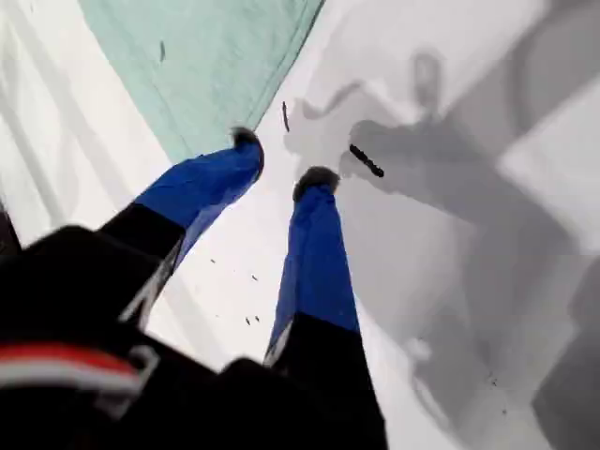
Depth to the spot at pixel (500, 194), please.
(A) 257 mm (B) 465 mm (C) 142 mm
C
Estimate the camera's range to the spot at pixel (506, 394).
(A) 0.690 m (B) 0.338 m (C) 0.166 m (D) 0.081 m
C
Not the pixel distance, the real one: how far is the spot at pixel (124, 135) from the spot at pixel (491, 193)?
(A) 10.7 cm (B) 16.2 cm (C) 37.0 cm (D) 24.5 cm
D
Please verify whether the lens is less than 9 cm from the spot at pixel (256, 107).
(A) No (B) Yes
A
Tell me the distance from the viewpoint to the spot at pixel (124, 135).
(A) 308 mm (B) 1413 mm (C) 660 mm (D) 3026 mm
A
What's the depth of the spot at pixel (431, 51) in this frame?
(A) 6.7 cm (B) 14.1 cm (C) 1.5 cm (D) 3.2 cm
B
